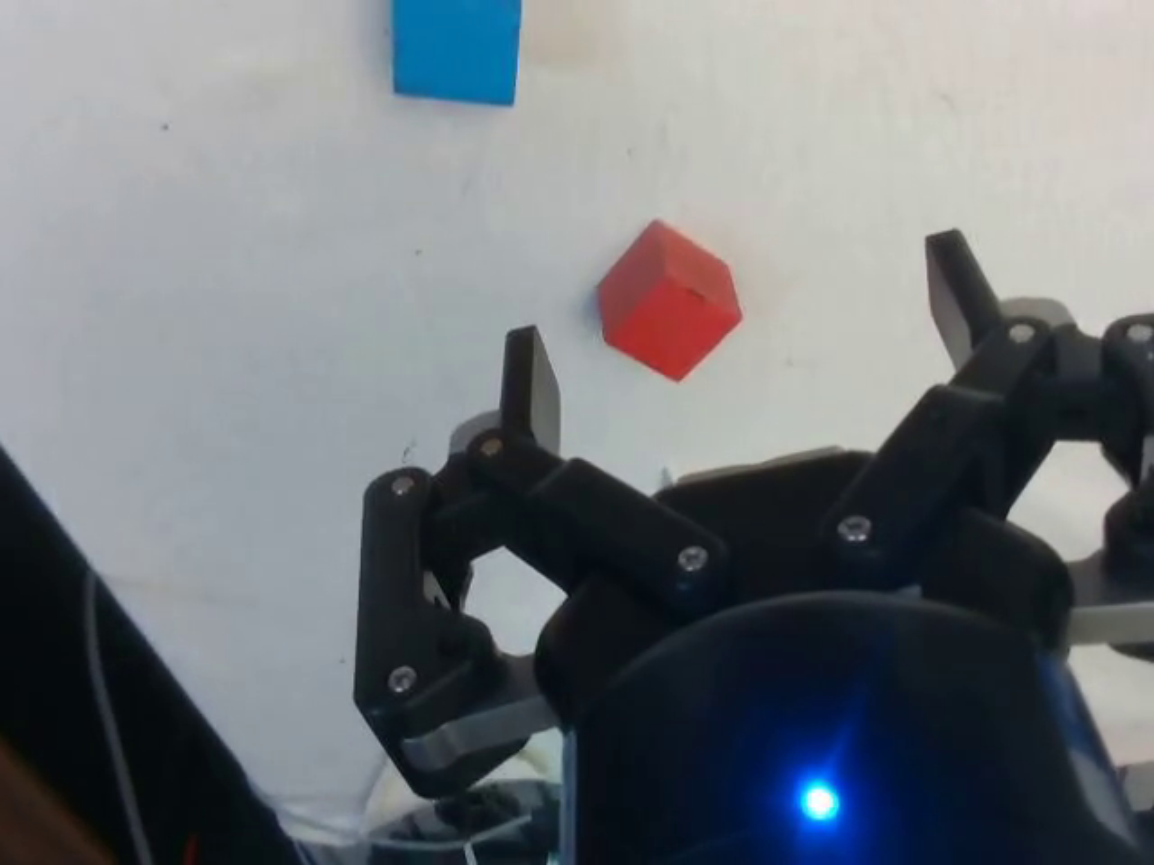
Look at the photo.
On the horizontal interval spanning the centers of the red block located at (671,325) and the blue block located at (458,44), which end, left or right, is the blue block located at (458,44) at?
left
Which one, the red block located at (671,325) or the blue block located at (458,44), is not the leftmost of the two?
the red block
